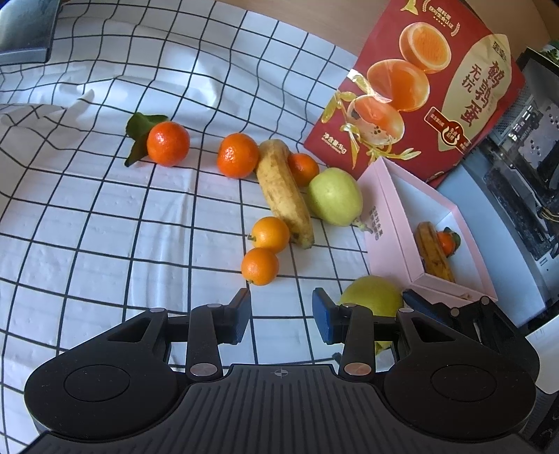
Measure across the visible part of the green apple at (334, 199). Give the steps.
Physical size ≈ 6.4 cm
Endpoints: (327, 168), (340, 226)
Size in the image = √((340 - 327)² + (226 - 168)²) = 59 px
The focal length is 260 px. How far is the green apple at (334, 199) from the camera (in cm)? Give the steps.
Distance from the camera = focal length · physical size / size in the image = 260 · 6.4 / 59 = 28.2 cm
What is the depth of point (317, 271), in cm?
25.0
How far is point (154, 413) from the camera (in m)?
0.041
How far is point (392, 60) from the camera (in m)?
0.262
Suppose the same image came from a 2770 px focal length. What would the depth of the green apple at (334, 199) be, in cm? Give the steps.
Distance from the camera = focal length · physical size / size in the image = 2770 · 6.4 / 59 = 300.5 cm
